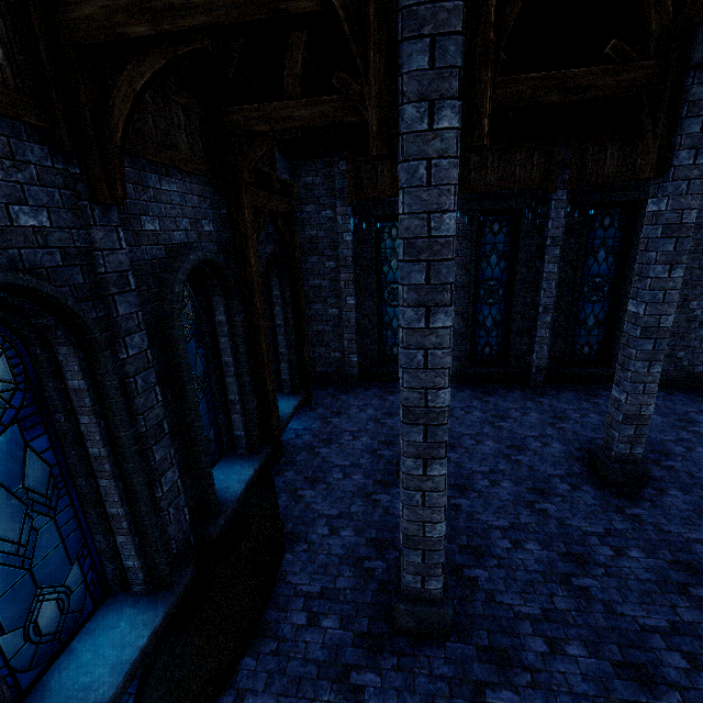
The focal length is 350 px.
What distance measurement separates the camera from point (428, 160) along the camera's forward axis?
2.88 metres

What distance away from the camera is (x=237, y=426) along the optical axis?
7051 millimetres

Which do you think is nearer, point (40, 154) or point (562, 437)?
point (40, 154)

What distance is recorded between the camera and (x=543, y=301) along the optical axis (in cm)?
1047

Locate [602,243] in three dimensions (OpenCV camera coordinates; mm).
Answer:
(7308, -3150, 10234)

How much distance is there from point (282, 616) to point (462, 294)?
9.33m

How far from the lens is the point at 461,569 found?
5297 mm

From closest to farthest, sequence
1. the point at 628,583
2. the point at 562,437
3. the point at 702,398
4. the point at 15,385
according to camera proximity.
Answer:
the point at 15,385 → the point at 628,583 → the point at 562,437 → the point at 702,398

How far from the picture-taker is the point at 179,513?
505 centimetres

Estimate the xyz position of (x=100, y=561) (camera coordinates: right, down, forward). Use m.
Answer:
(-3.06, 2.56, 4.28)

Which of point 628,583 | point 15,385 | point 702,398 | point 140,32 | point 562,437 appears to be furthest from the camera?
point 702,398

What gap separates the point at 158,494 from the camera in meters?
4.66

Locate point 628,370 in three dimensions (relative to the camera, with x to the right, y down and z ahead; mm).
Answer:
(4932, 342, 6250)

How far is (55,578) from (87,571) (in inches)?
16.3

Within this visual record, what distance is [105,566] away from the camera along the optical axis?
14.2ft

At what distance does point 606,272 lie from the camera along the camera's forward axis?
1046cm

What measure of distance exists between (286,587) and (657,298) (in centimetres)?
740

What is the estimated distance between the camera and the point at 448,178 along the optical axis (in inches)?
115

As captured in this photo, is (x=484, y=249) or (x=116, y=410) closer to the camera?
(x=116, y=410)

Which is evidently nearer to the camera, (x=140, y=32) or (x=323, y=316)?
(x=140, y=32)

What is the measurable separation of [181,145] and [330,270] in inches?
246

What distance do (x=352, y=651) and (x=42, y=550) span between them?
3640 mm

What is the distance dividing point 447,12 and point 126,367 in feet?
14.9
